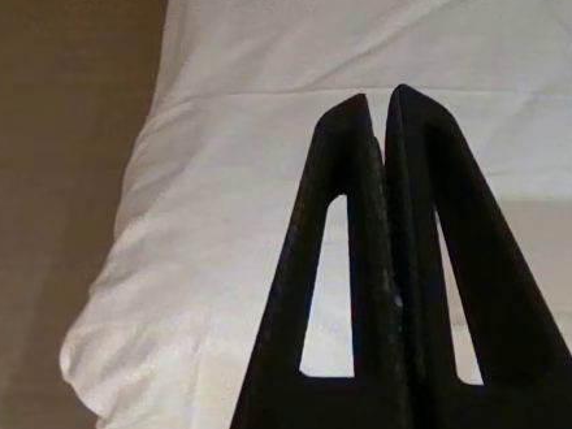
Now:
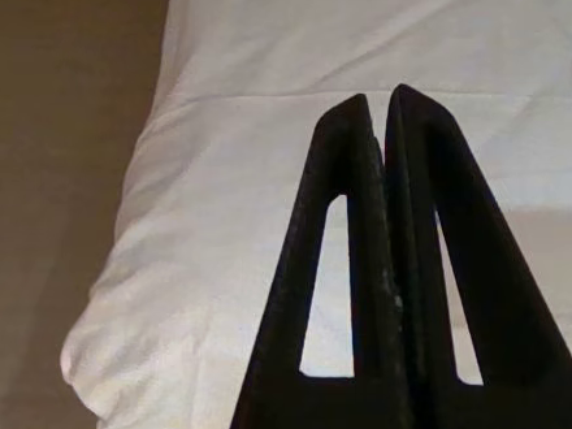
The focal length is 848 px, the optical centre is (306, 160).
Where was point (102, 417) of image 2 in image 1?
[101, 416]
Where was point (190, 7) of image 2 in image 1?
[190, 3]
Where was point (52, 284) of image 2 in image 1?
[52, 280]
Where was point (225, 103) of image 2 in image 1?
[225, 100]
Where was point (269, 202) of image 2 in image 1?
[270, 200]
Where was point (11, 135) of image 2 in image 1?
[10, 132]
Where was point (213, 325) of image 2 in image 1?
[213, 324]
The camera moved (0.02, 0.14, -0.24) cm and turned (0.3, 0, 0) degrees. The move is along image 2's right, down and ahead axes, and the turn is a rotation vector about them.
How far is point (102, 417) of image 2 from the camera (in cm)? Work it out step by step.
In image 1: (101, 416)
Lens distortion: small
Without the rotation = (101, 416) rotated by (-0.3, 0, 0) degrees = (101, 421)
Parallax in y = 421 - 417 = 4 px, too small to triangulate
Estimated depth ≈ 48.4 cm
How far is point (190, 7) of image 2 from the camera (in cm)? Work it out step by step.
In image 1: (190, 3)
Lens distortion: small
Without the rotation = (190, 3) rotated by (-0.3, 0, 0) degrees = (190, 8)
Parallax in y = 8 - 7 = 1 px, too small to triangulate
Estimated depth ≈ 60.7 cm
